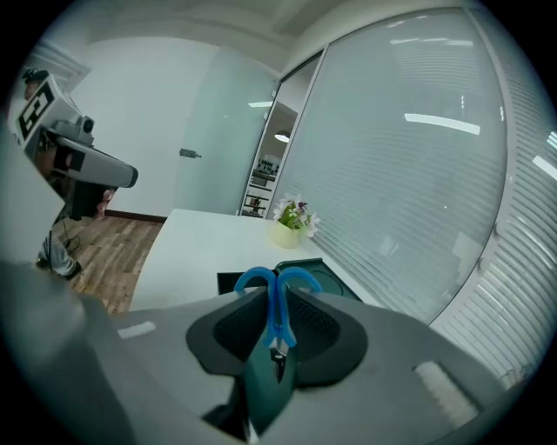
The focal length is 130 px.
<question>Let me know the depth of point [382, 223].</question>
<answer>Approximately 39.3 cm.</answer>
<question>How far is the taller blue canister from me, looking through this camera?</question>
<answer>Can't see any taller blue canister.</answer>
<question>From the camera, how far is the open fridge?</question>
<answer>Not in this picture.</answer>
